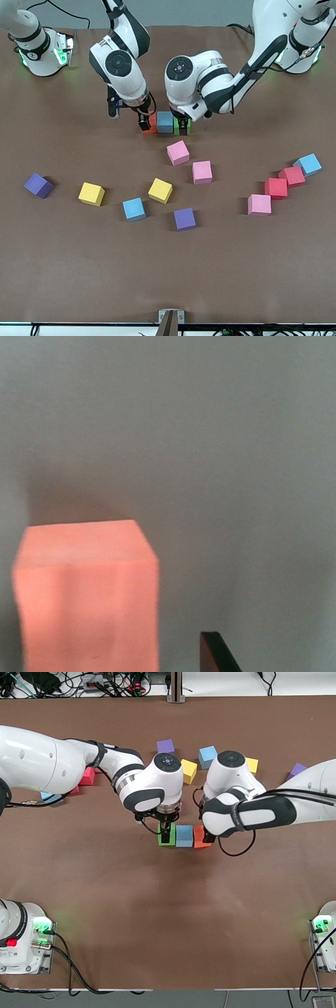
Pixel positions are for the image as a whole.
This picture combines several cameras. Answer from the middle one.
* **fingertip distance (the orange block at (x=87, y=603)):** 0.016 m
